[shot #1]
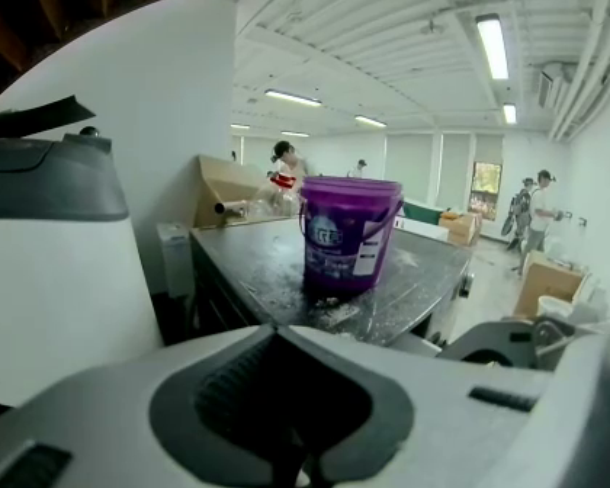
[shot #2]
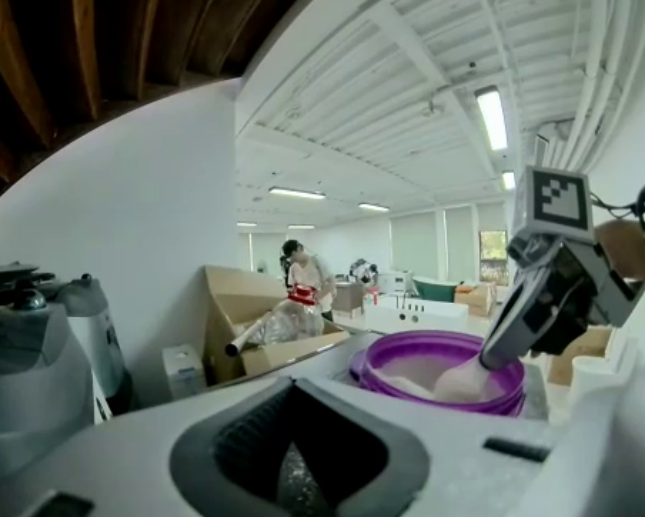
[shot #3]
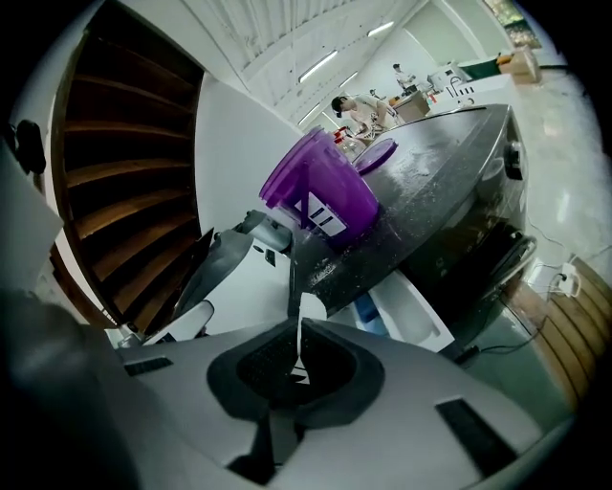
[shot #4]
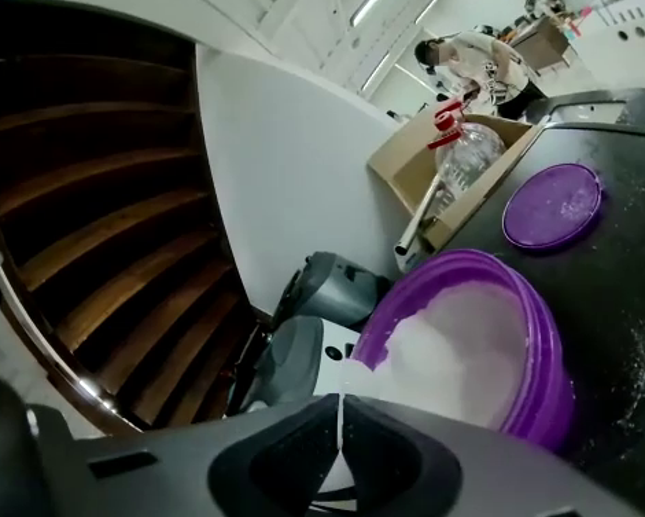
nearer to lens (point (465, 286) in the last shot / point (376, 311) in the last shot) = point (465, 286) in the last shot
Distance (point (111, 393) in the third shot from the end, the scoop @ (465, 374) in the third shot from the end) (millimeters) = 932
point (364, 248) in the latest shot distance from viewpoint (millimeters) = 1440
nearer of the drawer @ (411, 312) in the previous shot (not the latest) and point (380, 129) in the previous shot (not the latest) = drawer @ (411, 312) in the previous shot (not the latest)
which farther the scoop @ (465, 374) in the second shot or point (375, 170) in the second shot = point (375, 170) in the second shot
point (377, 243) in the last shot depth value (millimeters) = 1416
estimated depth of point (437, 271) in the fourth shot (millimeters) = 160
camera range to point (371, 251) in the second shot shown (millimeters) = 5632
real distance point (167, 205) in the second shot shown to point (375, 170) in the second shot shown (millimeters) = 3269
